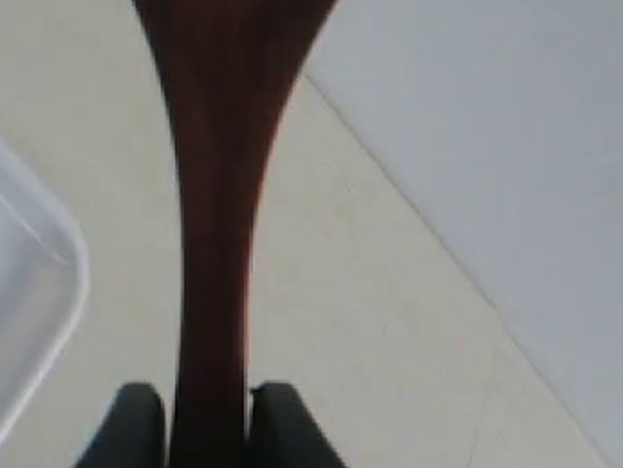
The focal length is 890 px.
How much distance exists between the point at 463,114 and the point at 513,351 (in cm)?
22.3

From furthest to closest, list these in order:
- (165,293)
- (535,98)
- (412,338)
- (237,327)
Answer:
(412,338) > (535,98) > (165,293) > (237,327)

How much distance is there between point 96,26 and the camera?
0.355 meters

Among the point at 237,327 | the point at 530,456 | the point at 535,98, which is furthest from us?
the point at 530,456

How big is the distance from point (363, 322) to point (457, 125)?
0.115 m

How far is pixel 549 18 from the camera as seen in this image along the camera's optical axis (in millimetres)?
377

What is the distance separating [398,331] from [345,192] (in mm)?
87

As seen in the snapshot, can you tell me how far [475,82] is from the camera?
0.423 m

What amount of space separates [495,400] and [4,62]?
15.41 inches

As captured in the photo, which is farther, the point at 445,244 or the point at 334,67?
the point at 445,244

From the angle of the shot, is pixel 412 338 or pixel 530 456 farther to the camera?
pixel 530 456

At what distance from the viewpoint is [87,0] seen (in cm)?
35.2

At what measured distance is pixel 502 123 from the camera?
0.442 m

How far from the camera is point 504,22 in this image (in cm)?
38.7

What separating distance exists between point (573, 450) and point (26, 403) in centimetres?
46.7

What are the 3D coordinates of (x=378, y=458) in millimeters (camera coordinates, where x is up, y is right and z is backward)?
(-119, 35, -483)

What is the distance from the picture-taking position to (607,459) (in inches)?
27.65

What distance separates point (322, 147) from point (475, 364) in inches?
7.48

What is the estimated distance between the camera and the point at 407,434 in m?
0.506

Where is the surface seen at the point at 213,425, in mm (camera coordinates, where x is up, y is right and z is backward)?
(-22, -11, -102)

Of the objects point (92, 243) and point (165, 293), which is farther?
point (165, 293)

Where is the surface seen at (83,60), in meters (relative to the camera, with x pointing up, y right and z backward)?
(0.070, -0.091, -0.348)

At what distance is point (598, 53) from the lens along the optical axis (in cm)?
38.4
